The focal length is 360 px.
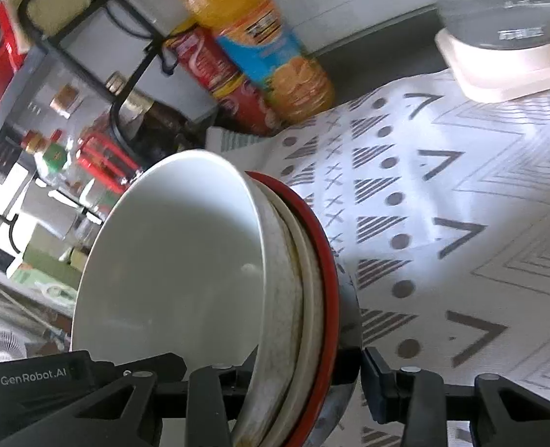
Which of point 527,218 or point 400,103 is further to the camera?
point 400,103

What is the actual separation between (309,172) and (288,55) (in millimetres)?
141

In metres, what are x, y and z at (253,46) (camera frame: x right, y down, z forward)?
(-0.027, -0.197, 0.370)

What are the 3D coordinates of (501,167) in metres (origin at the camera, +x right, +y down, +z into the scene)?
(0.182, -0.051, 0.252)

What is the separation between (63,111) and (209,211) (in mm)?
298

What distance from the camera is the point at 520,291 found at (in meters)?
0.197

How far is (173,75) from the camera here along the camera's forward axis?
0.462 meters

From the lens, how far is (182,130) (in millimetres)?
459

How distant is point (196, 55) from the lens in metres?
0.413

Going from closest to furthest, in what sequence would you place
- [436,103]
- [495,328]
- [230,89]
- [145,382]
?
1. [145,382]
2. [495,328]
3. [436,103]
4. [230,89]

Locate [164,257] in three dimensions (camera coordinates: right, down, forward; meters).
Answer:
(-0.061, 0.018, 0.193)

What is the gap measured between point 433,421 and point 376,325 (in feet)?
0.648

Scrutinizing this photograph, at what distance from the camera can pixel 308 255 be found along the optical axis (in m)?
0.116

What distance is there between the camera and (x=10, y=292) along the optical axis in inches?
47.74

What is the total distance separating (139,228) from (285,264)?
10.9 centimetres

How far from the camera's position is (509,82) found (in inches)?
10.54

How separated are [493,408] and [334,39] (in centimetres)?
48.0

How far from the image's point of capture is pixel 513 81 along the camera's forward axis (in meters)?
0.265

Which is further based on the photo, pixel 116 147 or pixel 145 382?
pixel 116 147

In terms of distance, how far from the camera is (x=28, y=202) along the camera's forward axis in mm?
464

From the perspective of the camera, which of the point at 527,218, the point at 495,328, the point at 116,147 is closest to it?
the point at 495,328

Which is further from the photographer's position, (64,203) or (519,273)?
(64,203)

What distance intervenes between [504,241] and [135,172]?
1.248 feet
